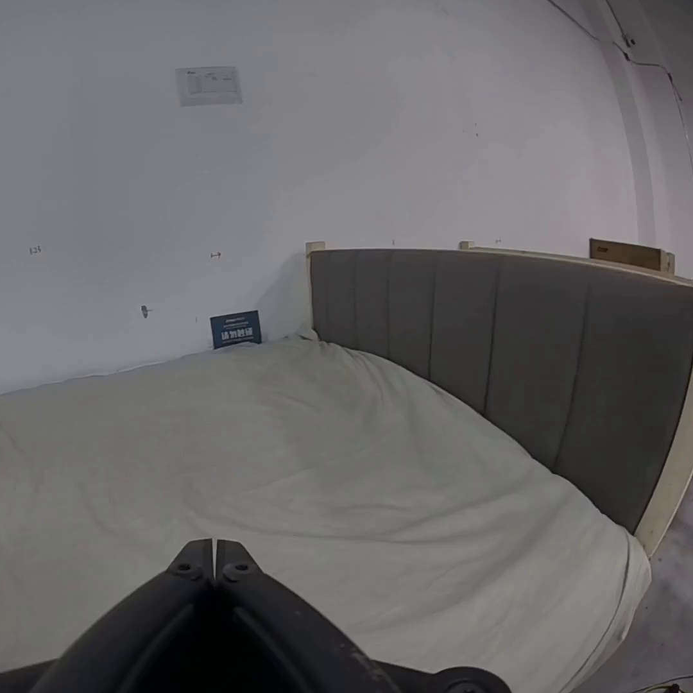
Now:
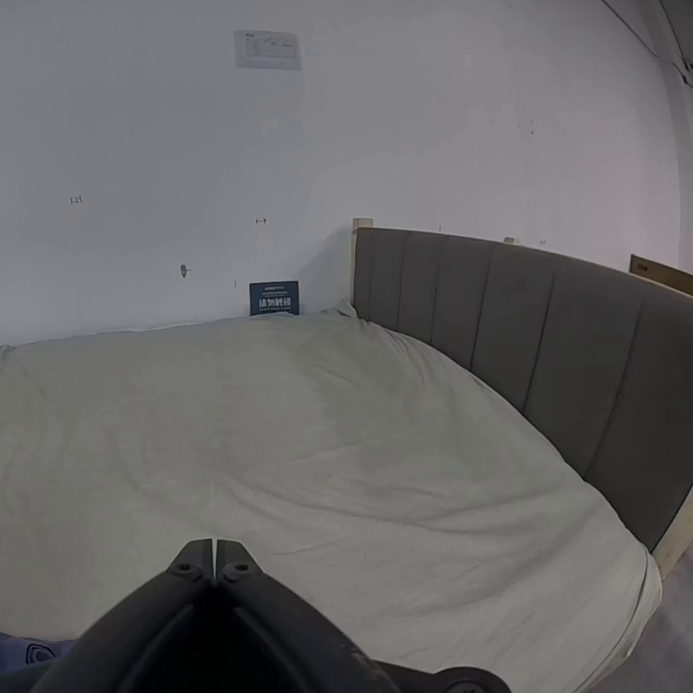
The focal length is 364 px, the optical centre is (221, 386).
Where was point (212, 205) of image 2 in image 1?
[166, 244]
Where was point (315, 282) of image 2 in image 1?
[275, 310]
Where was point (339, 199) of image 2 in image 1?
[290, 226]
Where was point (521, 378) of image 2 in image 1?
[478, 381]
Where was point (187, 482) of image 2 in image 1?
[152, 519]
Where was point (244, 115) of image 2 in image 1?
[191, 153]
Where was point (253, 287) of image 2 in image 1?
[214, 321]
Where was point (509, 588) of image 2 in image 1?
[480, 590]
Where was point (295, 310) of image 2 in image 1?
[258, 340]
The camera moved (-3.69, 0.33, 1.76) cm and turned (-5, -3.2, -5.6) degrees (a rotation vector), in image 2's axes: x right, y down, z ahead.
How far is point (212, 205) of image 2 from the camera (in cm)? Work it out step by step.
In image 1: (166, 244)
Lens distortion: too large to triangulate
Estimated depth ≈ 109.5 cm
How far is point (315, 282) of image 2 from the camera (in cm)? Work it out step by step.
In image 1: (275, 310)
Lens distortion: small
Corrected for the turn = (275, 310) rotated by (5, 3.2, 5.6) degrees = (306, 282)
Disparity in x = 306 − 315 = -9 px, too small to triangulate
Estimated depth ≈ 123.4 cm
